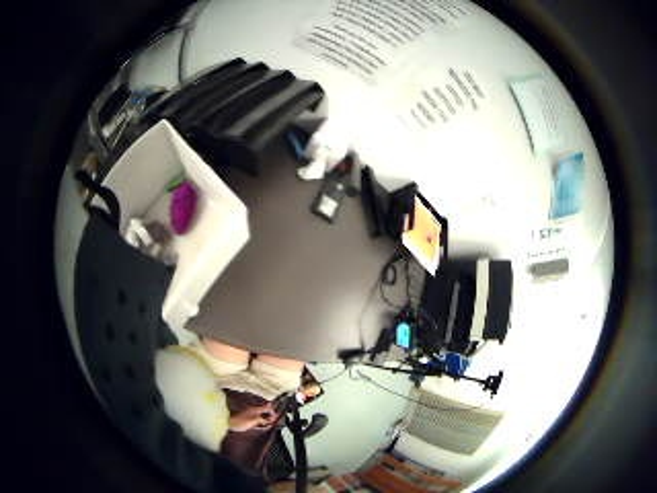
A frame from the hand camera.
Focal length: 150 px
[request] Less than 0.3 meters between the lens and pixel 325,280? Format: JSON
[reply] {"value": false}
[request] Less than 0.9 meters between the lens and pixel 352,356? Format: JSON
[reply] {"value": true}
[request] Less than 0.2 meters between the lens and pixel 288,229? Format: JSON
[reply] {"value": false}
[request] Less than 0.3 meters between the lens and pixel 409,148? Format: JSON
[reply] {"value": false}
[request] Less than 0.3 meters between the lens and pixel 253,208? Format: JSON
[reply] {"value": false}
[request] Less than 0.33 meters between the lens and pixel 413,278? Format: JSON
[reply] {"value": false}
